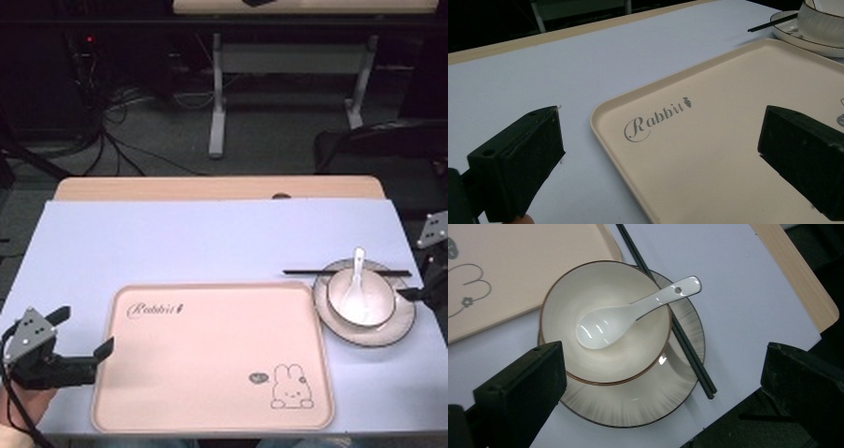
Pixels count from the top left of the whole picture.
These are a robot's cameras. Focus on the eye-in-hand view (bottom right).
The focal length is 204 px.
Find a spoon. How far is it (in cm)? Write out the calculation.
Position in the image: (629, 313)
Edge pixels: (578, 339), (699, 283)
Span in pixels = √((699 - 578)² + (339 - 283)²) = 133 px
Real span ≈ 13.4 cm
Distance = focal length · real span / span in pixels = 204 · 13.4 / 133 = 20.6 cm
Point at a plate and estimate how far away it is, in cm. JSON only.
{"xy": [644, 404], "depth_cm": 22.5}
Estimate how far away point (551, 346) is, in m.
0.08
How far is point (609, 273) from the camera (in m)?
0.20
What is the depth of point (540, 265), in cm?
25.1
